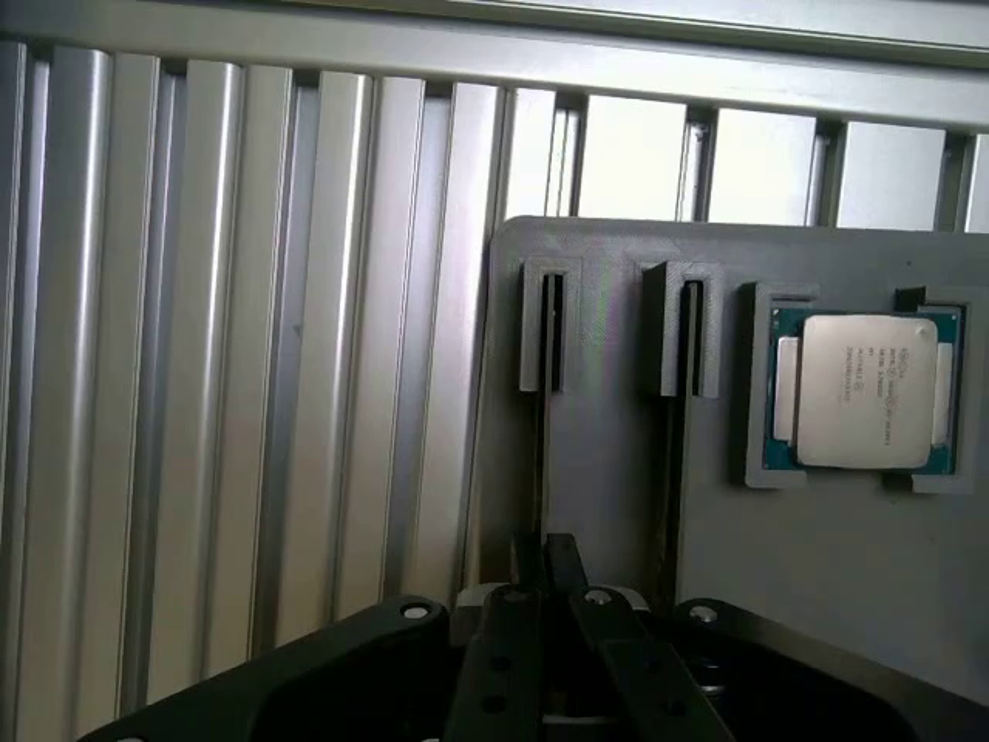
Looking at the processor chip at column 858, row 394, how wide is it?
41mm, roughly.
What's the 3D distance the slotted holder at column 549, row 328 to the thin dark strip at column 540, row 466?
Around 40mm, point to point.
